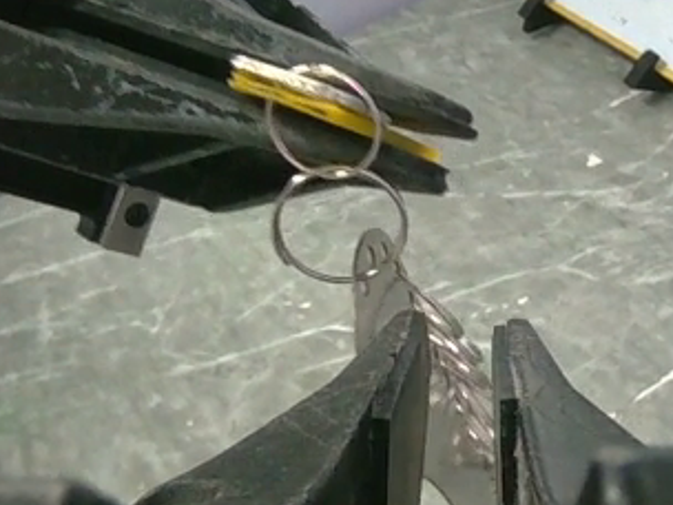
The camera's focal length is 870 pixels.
Estimate depth: point (x=118, y=200). Give it in m. -> 0.212
At what distance from the camera does point (x=273, y=98) appear, in m? -> 0.145
distance from point (x=38, y=134) to point (x=118, y=200), in m? -> 0.030
